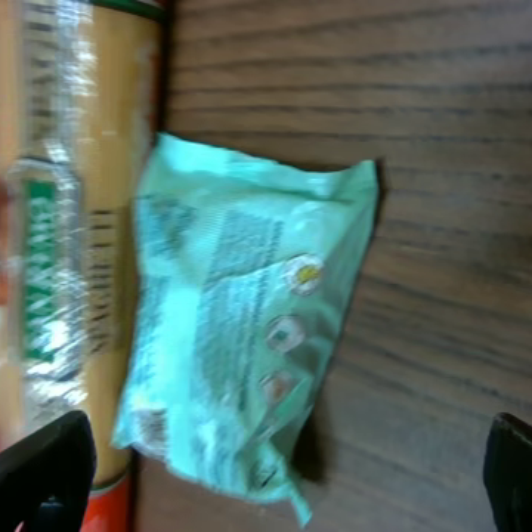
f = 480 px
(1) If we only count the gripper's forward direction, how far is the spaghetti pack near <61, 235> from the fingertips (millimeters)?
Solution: 78 mm.
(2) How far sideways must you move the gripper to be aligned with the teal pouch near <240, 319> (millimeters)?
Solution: Left by 14 mm.
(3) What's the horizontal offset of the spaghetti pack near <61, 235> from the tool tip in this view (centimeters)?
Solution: Left by 7.7 cm.
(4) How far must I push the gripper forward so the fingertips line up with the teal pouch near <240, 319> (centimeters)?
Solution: 5.1 cm.
